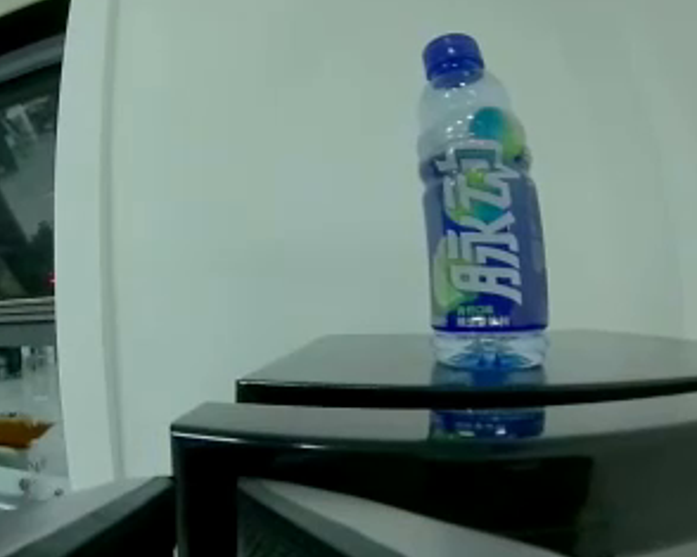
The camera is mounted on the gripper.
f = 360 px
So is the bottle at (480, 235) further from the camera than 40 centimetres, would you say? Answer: no
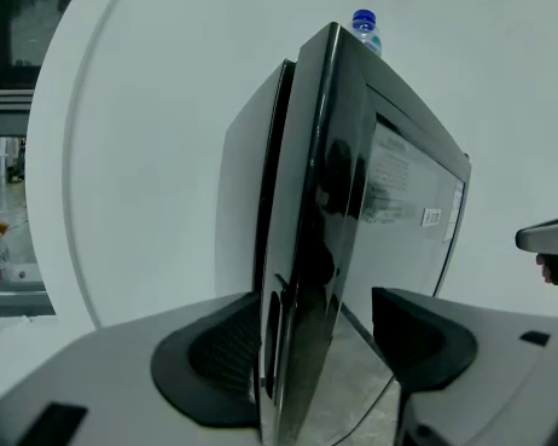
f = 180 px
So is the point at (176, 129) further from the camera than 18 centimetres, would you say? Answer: yes
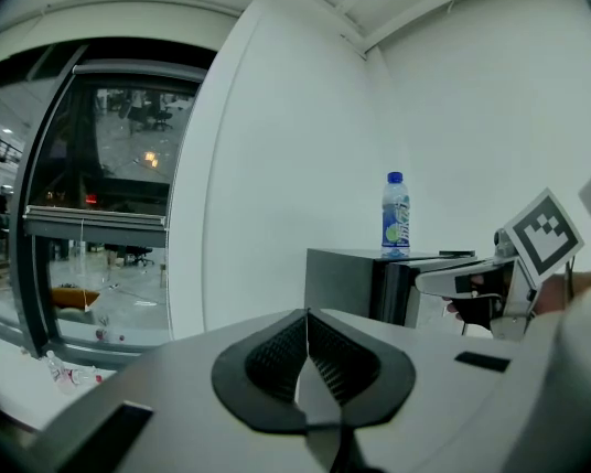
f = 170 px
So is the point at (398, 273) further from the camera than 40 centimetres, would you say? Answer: no
